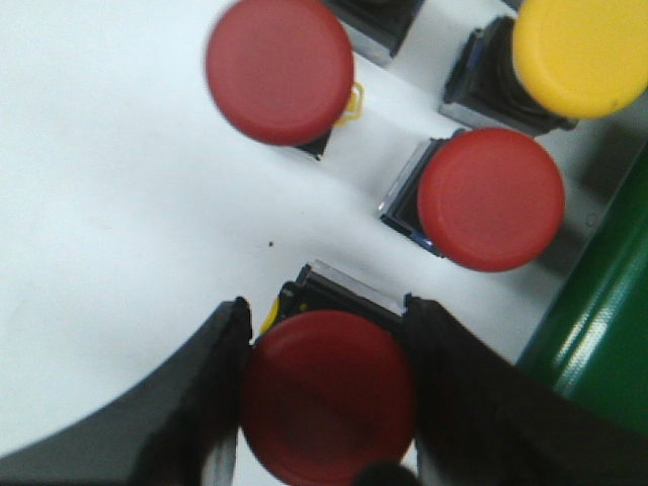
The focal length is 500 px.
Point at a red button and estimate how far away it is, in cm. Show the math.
Location: (279, 58)
Edge pixels: (207, 72), (352, 72)
Span in pixels = 352 - 207 = 145 px
True span ≈ 3.7 cm
Distance = focal length × true span / span in pixels = 500 × 3.7 / 145 = 12.8 cm
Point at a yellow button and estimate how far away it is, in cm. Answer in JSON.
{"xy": [579, 50], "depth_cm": 12.7}
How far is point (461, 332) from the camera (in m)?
0.104
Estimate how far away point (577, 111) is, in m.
0.131
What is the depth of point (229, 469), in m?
0.105
